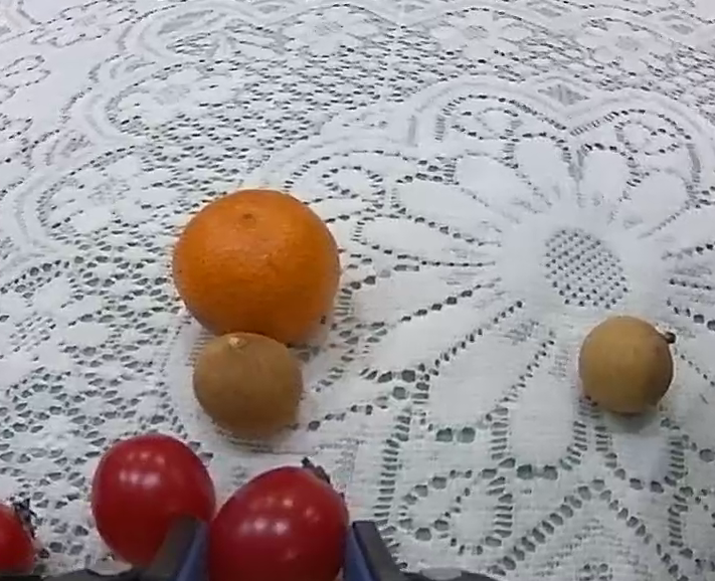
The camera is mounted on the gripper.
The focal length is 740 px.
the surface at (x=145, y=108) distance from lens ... 0.325 m
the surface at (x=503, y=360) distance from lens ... 0.210 m
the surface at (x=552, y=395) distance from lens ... 0.201 m
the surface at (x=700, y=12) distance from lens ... 0.387 m
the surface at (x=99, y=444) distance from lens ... 0.199 m
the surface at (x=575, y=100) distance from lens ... 0.310 m
